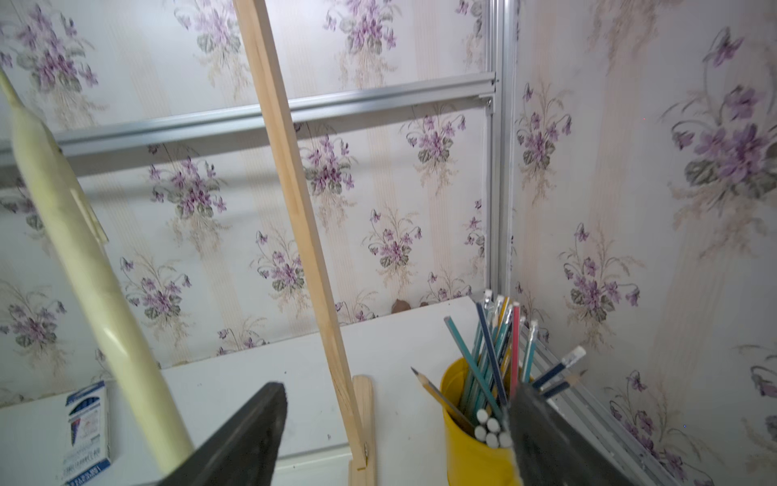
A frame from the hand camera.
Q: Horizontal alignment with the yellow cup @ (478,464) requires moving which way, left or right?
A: Right, I think.
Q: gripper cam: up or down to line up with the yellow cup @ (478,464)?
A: Should be down.
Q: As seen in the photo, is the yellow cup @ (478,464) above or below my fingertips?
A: In the photo, the yellow cup @ (478,464) is below the fingertips.
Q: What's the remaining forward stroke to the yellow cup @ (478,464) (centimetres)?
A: Estimated 6 centimetres.
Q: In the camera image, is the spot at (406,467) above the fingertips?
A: No.
